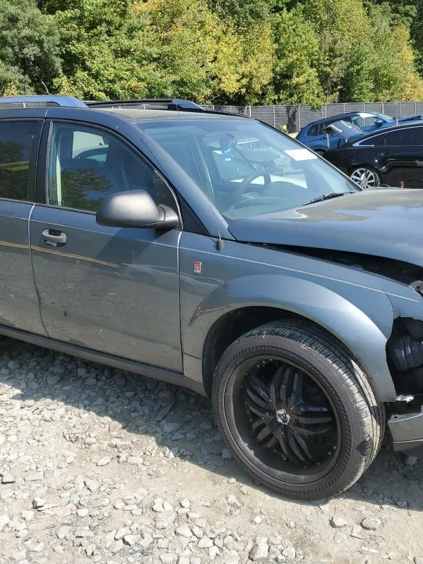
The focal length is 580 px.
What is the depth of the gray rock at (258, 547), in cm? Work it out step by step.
Opposite edges: (259, 536), (259, 560)
Real span ≈ 10.4 cm
Apparent span = 560 − 536 = 24 px
Distance from the camera = focal length × real span ÷ apparent span = 580 × 10.4 ÷ 24 = 251.3 cm
